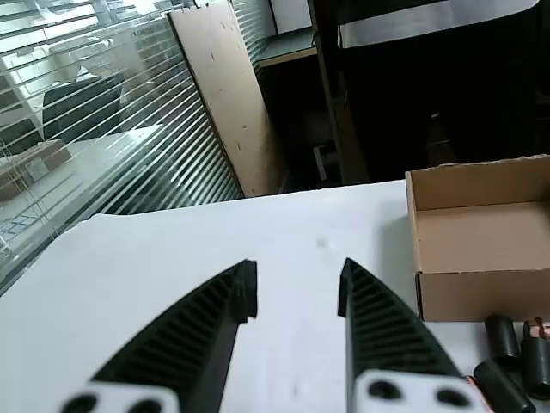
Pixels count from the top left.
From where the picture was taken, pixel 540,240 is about 0.322 meters away.
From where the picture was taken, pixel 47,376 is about 0.336 meters away.
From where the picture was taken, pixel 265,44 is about 1.727 meters away.
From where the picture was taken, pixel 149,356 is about 0.086 meters away.
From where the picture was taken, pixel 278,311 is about 0.332 meters away.
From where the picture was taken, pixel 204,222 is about 0.480 meters away.
